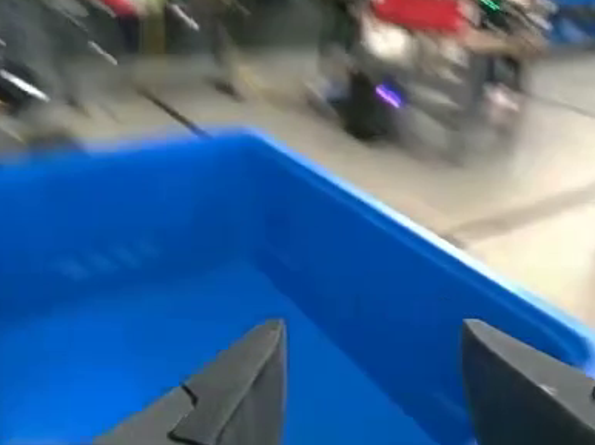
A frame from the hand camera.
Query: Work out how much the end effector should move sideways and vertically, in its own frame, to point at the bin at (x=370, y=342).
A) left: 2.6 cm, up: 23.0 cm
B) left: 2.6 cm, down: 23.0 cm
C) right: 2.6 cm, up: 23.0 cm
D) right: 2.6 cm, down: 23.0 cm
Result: D)
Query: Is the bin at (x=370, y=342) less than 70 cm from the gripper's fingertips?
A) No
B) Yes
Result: B)
